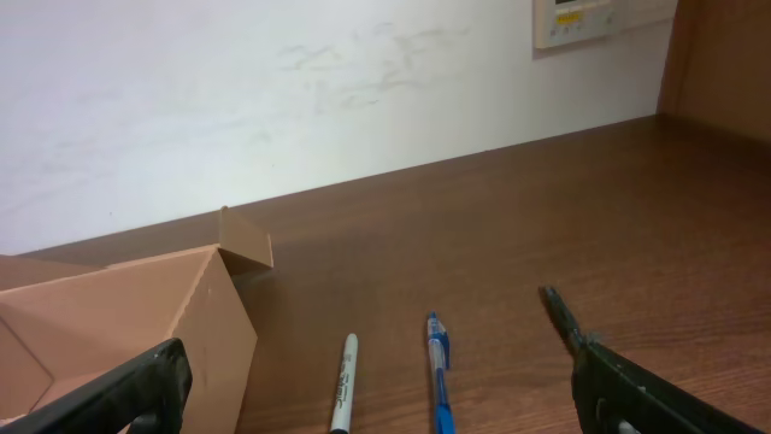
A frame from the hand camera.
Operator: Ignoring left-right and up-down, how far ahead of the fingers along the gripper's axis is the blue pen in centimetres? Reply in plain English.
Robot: Along the tool axis, the blue pen sits beyond the tool tip by 17.5 centimeters.
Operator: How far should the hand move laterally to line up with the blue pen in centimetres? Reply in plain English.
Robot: The horizontal offset in the image from the tool tip to the blue pen is 4.4 centimeters right.
